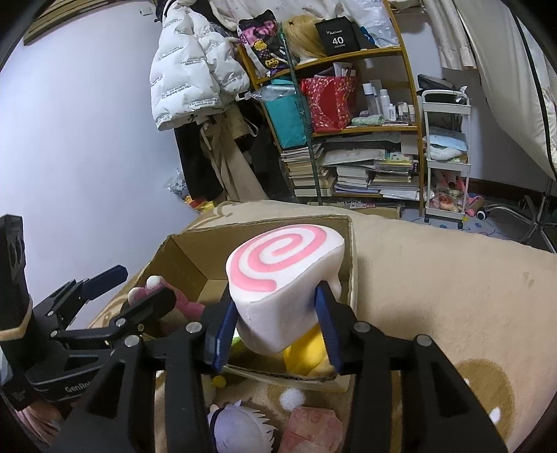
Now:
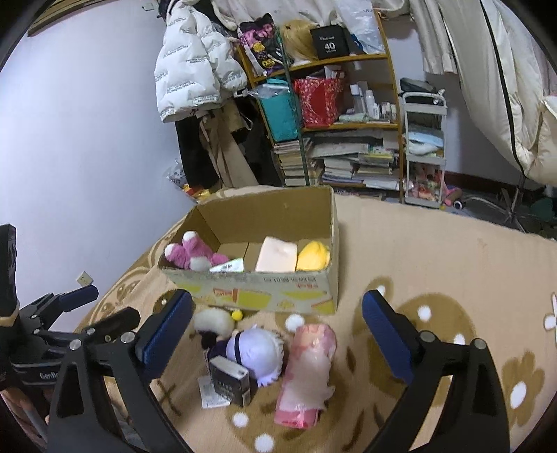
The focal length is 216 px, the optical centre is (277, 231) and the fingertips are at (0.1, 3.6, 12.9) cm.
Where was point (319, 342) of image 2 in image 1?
[321, 435]
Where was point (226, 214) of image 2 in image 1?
[210, 246]
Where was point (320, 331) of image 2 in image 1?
[323, 422]
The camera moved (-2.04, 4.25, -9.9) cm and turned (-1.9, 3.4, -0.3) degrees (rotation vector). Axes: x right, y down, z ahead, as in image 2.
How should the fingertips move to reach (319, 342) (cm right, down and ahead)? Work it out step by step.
Match in image 1: (321, 435)
Lens distortion: too large to triangulate
Depth by eye ≈ 22.9 cm
Right of the camera ≈ 5.1 cm
Down from the camera ≈ 13.2 cm
Offset = (right, down, depth) - fingertips = (5.1, 13.2, 22.9) - (0.1, 3.6, 12.9) = (5.0, 9.6, 10.0) cm
Between the fingers? no
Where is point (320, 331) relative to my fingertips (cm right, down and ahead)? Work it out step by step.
Match in image 1: (323, 422)
Lens distortion: too large to triangulate
Depth by eye ≈ 23.8 cm
Right of the camera ≈ 5.3 cm
Down from the camera ≈ 12.2 cm
Offset = (right, down, depth) - fingertips = (5.3, 12.2, 23.8) - (0.1, 3.6, 12.9) = (5.2, 8.6, 10.9) cm
Between the fingers? no
